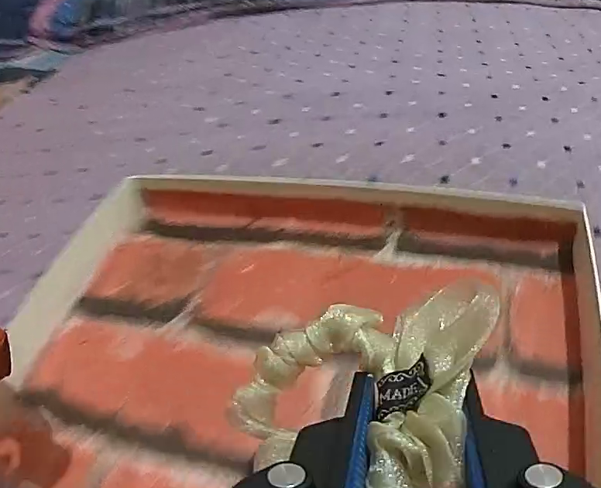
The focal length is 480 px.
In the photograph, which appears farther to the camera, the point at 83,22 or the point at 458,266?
the point at 83,22

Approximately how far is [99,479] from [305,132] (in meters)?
0.33

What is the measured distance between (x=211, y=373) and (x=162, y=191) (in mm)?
167

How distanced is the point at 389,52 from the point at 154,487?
544mm

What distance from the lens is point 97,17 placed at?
0.94m

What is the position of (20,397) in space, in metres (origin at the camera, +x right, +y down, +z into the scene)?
(-0.188, 0.093, 0.262)

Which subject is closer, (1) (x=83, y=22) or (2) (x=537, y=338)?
(2) (x=537, y=338)

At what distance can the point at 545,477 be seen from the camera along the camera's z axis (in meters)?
0.06

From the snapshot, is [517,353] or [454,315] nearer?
[454,315]

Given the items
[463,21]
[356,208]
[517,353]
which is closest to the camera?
[517,353]

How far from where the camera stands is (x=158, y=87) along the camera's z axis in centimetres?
62.6

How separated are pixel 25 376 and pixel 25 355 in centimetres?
1.3

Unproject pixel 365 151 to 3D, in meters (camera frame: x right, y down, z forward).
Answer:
(0.052, -0.075, 0.385)

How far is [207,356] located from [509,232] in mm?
195

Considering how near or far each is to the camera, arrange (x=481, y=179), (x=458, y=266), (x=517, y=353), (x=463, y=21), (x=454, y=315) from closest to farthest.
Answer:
(x=454, y=315), (x=517, y=353), (x=458, y=266), (x=481, y=179), (x=463, y=21)

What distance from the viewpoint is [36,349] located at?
0.28m

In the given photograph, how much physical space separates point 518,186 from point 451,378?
26.3 centimetres

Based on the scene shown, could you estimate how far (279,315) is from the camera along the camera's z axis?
0.27 metres

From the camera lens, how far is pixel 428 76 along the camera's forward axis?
0.49 m

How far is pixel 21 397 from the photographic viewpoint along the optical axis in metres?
0.26

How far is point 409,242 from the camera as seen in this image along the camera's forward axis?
299 millimetres

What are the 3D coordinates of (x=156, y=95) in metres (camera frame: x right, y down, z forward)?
(-0.198, -0.196, 0.602)

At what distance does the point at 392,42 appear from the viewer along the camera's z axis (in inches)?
23.60
